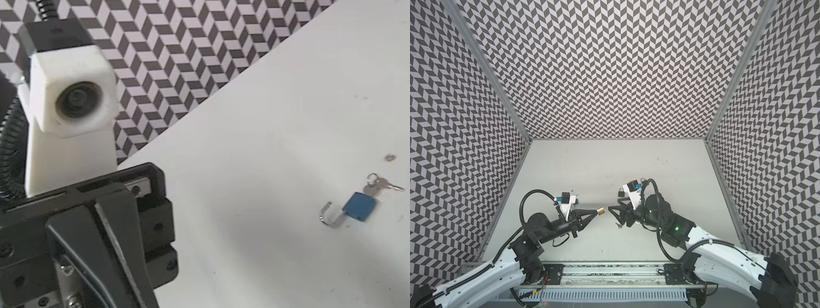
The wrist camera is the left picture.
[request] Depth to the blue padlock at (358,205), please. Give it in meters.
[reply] 0.413 meters
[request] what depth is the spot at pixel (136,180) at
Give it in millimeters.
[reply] 222 millimeters
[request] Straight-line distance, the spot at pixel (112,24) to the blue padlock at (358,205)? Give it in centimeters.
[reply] 46.4 centimeters
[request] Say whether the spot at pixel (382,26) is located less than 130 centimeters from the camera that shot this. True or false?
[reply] true
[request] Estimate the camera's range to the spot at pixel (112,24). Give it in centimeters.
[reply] 63.7 centimeters
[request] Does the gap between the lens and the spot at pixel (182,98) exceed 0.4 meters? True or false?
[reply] true
